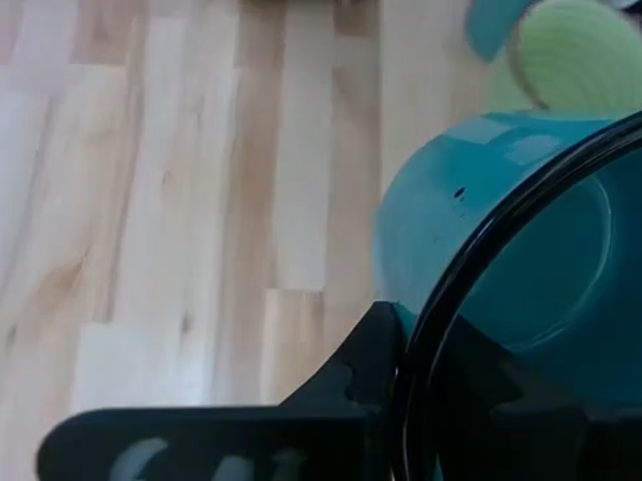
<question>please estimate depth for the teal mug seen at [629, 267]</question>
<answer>135 millimeters, roughly.</answer>
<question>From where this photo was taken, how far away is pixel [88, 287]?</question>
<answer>Its depth is about 333 millimeters.</answer>
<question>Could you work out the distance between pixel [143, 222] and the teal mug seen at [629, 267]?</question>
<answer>Estimated: 318 millimeters.</answer>
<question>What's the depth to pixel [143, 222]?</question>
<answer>About 345 millimeters from the camera.</answer>
